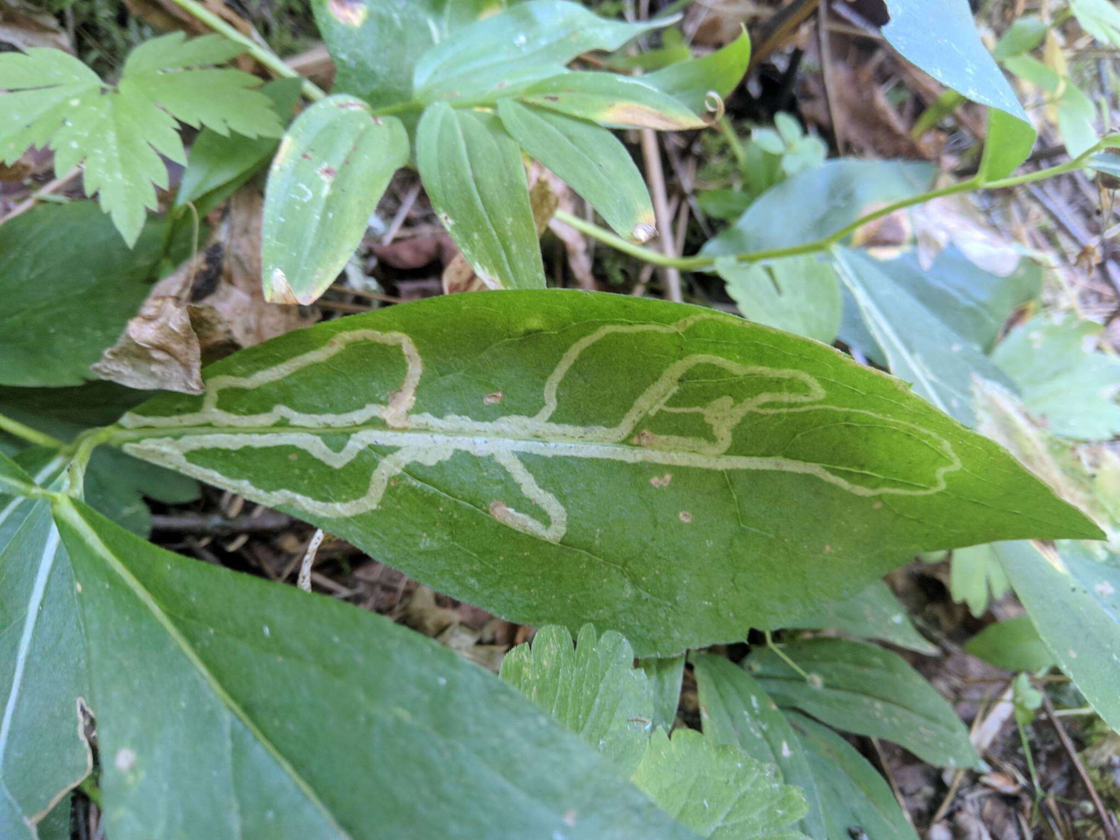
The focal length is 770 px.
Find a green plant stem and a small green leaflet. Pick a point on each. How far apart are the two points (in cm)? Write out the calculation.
Green plant stem: pixel (820, 242), depth ≈ 11.6 cm
Small green leaflet: pixel (591, 444), depth ≈ 8.8 cm
Gap in the image plane ≈ 4.6 cm
Depth gap = 11.6 - 8.8 = 2.8 cm
Distance = √(gap in the image plane² + depth gap²) = √(4.6² + 2.8²) = 5.4 cm
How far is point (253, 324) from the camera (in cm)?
10.5
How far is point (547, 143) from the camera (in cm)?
9.2
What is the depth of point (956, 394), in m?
0.114
